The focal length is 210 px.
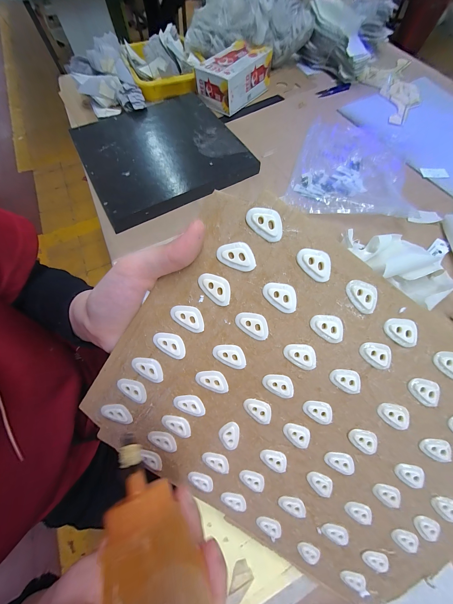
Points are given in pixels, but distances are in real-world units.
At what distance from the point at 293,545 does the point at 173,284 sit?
0.26m

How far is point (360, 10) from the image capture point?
49.9 centimetres

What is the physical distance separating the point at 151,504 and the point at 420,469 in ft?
0.66

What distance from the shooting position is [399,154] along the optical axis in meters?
0.45

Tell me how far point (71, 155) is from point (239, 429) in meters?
1.95

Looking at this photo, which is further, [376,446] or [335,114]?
[335,114]

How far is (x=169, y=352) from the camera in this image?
0.16 m

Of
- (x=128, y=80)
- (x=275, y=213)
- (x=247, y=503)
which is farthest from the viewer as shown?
(x=128, y=80)

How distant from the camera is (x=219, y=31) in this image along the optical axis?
49.3 centimetres

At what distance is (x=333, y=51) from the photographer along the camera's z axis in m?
0.53

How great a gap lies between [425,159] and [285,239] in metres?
0.54

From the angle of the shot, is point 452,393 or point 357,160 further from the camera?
point 357,160

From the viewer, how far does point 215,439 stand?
17.5cm

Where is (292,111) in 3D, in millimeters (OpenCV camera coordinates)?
(167, -480, 533)

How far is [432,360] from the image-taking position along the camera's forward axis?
0.495ft

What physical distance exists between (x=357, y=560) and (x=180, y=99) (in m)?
0.83

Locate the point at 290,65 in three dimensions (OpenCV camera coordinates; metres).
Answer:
(0.177, -0.657, 0.587)

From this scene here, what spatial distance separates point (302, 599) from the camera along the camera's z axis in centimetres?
20.3

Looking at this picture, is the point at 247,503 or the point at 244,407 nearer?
the point at 244,407

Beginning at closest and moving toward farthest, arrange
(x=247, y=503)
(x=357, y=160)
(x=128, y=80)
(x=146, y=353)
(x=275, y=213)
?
1. (x=275, y=213)
2. (x=146, y=353)
3. (x=247, y=503)
4. (x=357, y=160)
5. (x=128, y=80)

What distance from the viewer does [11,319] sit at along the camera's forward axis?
0.24 meters

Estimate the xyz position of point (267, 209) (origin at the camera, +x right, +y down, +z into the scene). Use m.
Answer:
(0.026, -0.059, 0.135)

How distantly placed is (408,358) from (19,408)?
377mm
